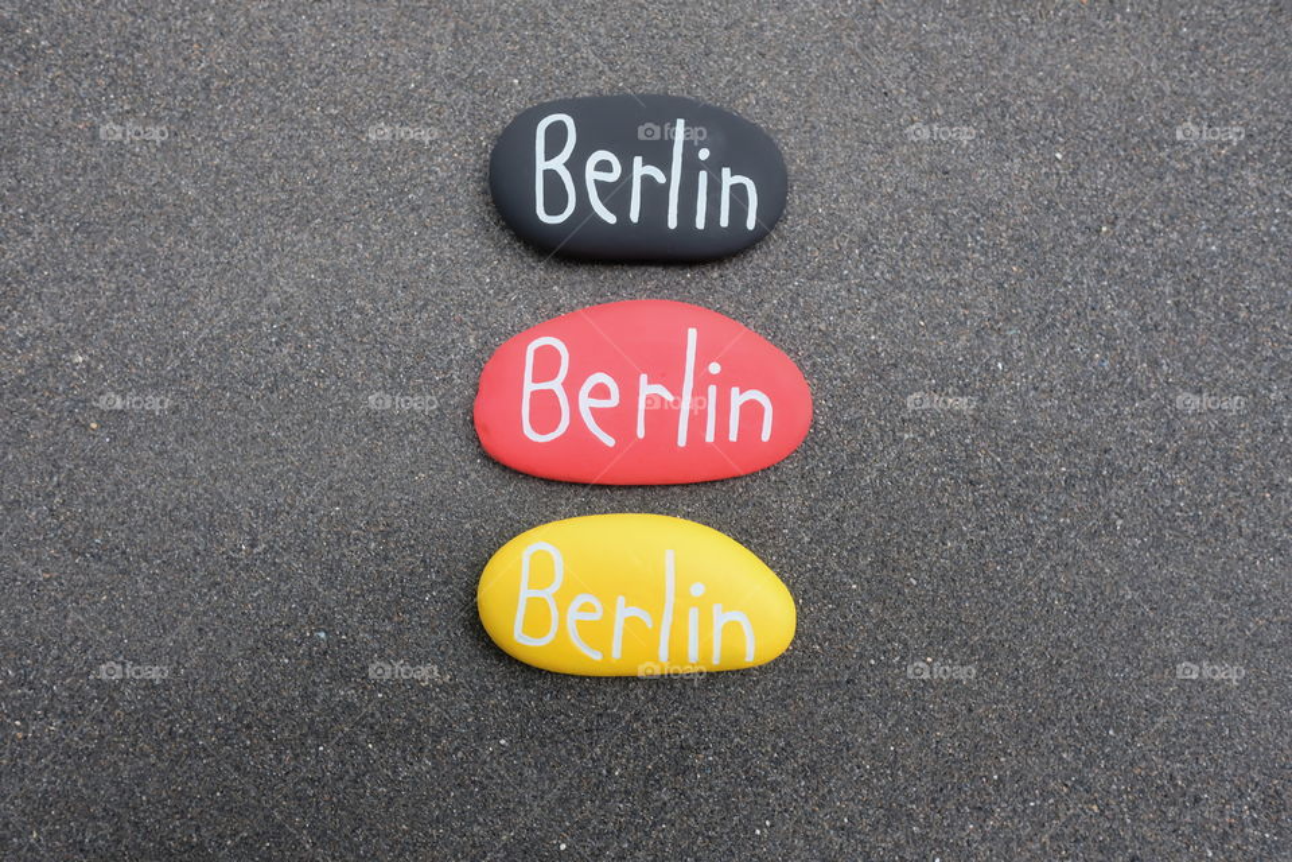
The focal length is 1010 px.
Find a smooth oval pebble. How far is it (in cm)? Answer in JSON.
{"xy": [639, 396], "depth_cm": 22.5}
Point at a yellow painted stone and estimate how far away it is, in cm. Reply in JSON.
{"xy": [633, 598], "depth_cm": 22.1}
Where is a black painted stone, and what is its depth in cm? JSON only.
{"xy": [615, 194], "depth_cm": 22.5}
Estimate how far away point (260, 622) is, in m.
0.227
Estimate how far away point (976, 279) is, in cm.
23.6
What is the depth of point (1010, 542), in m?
0.234
